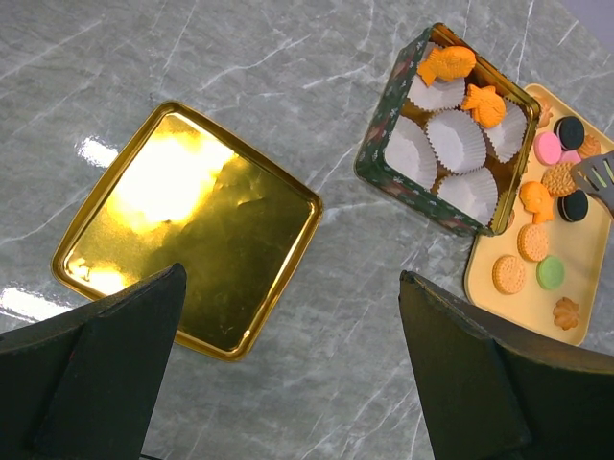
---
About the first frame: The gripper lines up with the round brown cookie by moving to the right.
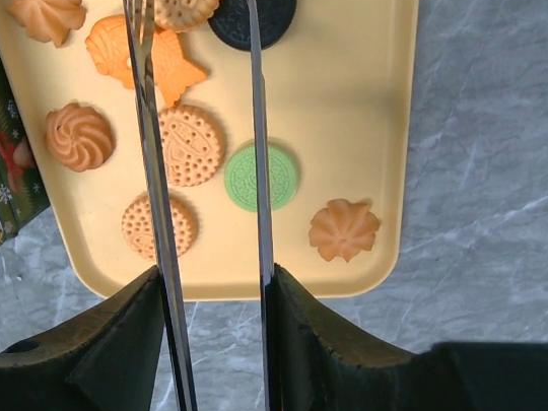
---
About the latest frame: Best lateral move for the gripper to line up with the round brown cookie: left.
